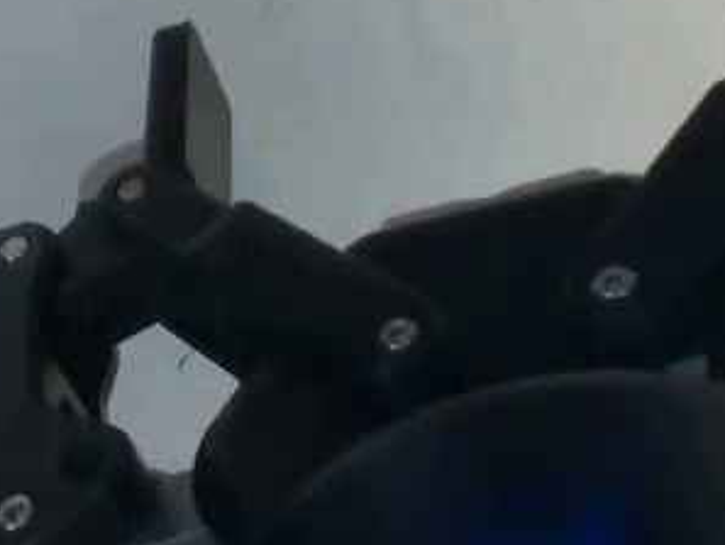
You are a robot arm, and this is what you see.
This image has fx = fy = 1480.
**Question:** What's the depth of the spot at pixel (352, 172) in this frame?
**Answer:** 51.0 centimetres

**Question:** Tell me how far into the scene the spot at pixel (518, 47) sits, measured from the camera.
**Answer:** 47.2 centimetres

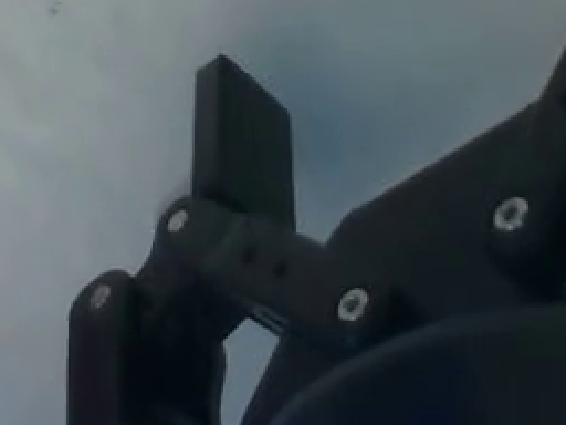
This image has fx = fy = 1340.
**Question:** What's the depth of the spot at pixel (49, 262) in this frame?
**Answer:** 37.6 centimetres

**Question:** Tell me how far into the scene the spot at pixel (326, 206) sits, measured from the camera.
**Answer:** 36.1 centimetres

